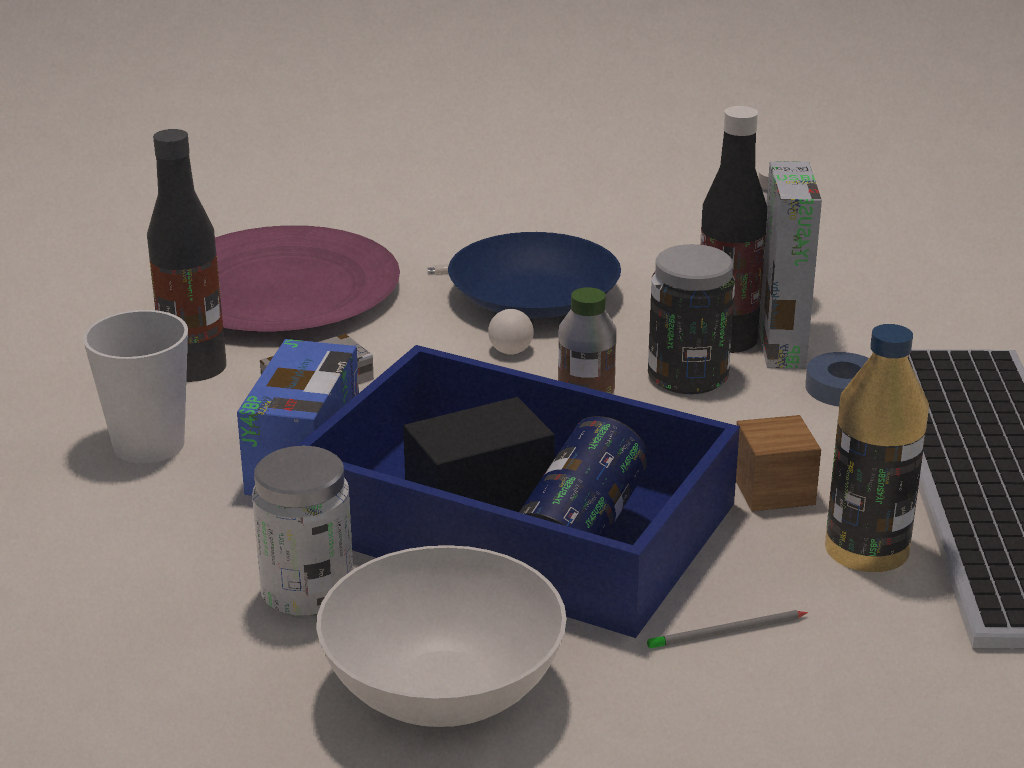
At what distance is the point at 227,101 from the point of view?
226.8cm

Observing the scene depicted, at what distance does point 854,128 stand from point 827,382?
0.675m

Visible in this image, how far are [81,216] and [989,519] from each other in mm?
1056

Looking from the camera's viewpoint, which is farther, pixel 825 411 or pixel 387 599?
pixel 825 411

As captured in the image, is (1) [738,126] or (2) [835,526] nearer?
(2) [835,526]

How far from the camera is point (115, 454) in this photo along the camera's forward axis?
1.534 m

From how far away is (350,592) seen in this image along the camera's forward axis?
1278 mm

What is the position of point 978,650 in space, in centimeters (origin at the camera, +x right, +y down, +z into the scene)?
(34.1, 19.5, 129.8)

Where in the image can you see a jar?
[691,319]

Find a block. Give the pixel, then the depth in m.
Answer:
(777,463), 1.436 m

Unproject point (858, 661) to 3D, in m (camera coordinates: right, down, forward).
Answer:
(0.251, 0.201, 1.287)

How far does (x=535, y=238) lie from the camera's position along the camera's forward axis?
72.58 inches

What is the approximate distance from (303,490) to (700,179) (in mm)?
909

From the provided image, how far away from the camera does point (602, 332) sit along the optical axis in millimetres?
1555

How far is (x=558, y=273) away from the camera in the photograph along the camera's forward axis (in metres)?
1.824

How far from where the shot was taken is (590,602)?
4.318 ft

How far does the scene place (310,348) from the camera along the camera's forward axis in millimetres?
1529

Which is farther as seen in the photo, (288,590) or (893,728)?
(288,590)

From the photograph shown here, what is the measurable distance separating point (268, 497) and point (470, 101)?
108.3cm
